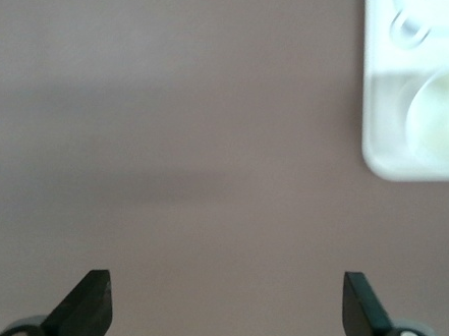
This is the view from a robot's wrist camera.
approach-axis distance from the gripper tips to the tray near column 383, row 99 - 20 cm.
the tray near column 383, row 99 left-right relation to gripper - Right.
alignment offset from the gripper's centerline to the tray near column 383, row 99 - 13 cm to the right, 9 cm up.
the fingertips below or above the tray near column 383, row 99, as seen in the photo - Below.
